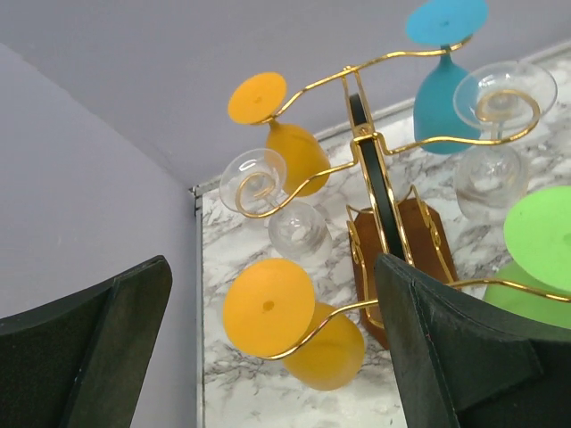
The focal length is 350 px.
### Does the surface at (470, 234) lie beyond 26 centimetres of the camera? Return a boolean.
true

### Report the depth value at the surface at (344, 333). In cm, please. Digits only.
33

### camera to the surface at (479, 332) distance pls
In cm, please. Digits only.
7

### The surface at (114, 205) and the surface at (384, 363): which of them is farther from the lens?
surface at (114, 205)

### What's the spatial distance between the surface at (344, 333) and the surface at (384, 363)? In cm, please. Digits only.
18

### Tell me how far into the scene the surface at (492, 55) sits, measured from the camera. In cm, please. Digits only.
59

### What depth would a depth sensor at the camera report for the surface at (243, 358)? In cm, please. Digits only.
55

### Measure how far the surface at (114, 205) and the surface at (479, 332) are from each other. In cm, please. Digits only.
58

